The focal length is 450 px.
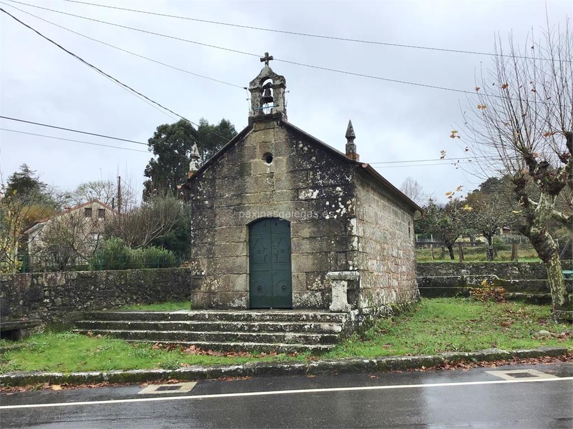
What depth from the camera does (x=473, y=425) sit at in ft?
14.1

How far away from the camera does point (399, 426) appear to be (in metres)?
4.35

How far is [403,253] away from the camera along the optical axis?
14125mm

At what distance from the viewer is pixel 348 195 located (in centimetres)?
988

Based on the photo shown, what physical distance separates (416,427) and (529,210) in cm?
858

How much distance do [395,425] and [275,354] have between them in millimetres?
3842

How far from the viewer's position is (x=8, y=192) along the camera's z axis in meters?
15.6

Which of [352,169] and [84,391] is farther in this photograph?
[352,169]

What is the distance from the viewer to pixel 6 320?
10.0 meters

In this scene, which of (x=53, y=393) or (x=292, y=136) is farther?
(x=292, y=136)

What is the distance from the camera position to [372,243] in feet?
36.0

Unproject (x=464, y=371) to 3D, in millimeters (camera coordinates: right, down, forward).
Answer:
(2763, 2442, 6898)

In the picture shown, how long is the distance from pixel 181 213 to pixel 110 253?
13.0 meters

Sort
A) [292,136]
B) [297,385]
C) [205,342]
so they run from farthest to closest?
[292,136] > [205,342] > [297,385]

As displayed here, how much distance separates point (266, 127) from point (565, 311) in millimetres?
8401

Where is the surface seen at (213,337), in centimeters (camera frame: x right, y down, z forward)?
(-147, 247, 896)

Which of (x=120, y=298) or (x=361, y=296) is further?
(x=120, y=298)

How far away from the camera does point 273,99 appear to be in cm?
1116

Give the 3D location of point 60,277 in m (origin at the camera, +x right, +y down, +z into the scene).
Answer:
(-5.67, 1.59, 11.15)

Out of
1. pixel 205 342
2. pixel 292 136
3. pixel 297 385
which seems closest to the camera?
pixel 297 385

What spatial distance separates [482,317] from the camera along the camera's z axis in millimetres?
12117

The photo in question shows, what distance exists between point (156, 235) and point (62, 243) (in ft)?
18.4

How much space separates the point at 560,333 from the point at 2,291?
12265 millimetres
